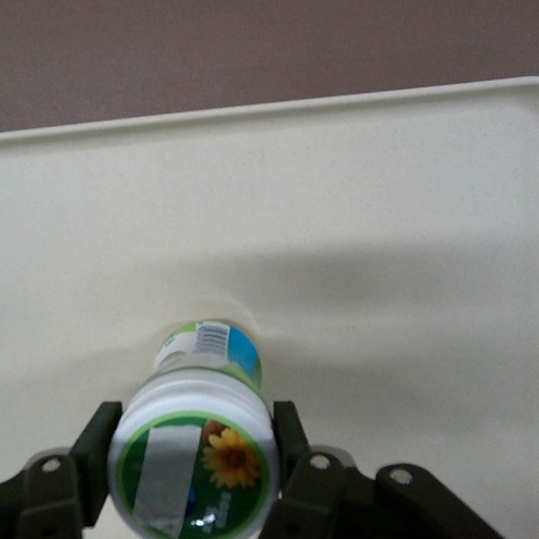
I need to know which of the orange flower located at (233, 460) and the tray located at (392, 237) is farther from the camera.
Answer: The tray.
